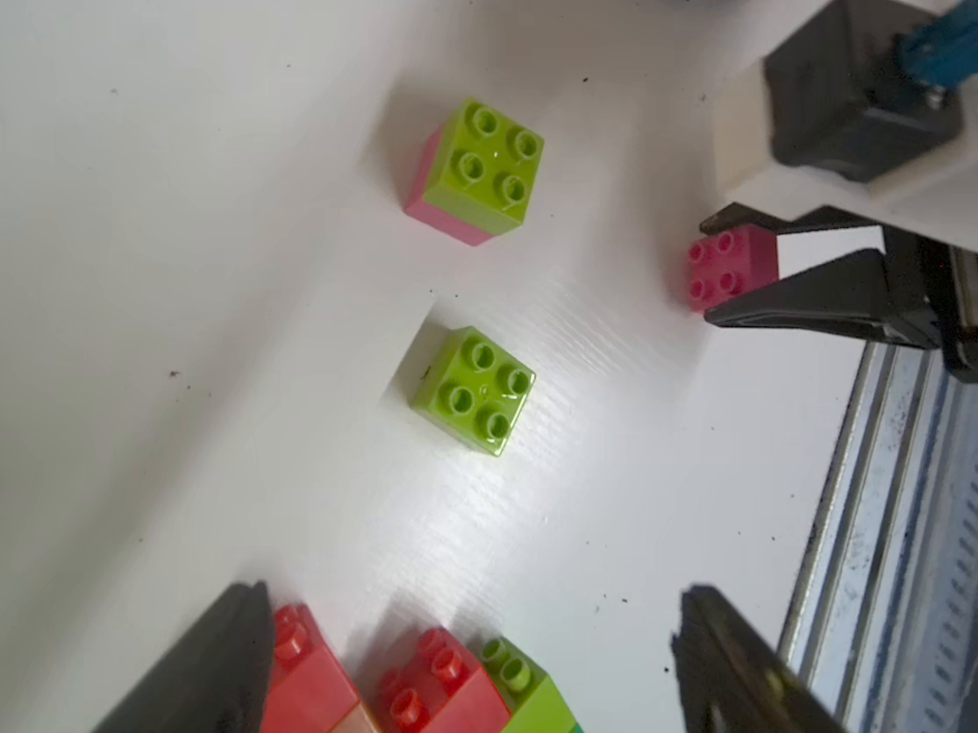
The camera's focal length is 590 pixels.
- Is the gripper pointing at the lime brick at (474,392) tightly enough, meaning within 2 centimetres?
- Nope
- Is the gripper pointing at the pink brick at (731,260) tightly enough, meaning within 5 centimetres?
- Nope
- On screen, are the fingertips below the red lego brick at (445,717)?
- Nope.
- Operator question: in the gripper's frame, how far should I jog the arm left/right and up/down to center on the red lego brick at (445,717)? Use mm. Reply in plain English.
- The alignment correction needed for the red lego brick at (445,717) in the gripper's frame is 8 millimetres to the left and 96 millimetres down.
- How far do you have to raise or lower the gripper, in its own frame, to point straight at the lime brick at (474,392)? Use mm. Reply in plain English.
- The up/down move of the end effector in its own frame that lines it up with the lime brick at (474,392) is 34 millimetres down.
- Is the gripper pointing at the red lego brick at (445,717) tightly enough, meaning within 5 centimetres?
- Nope
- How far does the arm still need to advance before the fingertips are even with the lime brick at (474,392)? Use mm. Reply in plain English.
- Only counting the approach direction, the lime brick at (474,392) is forward of the fingertip plane by 102 millimetres.
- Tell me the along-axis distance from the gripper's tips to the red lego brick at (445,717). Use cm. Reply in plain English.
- Only counting the approach direction, the red lego brick at (445,717) is forward of the fingertip plane by 3.7 centimetres.
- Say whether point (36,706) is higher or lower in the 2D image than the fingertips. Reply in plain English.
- In the 2D image, point (36,706) appears lower than the fingertips.
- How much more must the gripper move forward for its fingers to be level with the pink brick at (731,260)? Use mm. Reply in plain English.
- The gripper's remaining advance to be level with the pink brick at (731,260) is 169 millimetres.
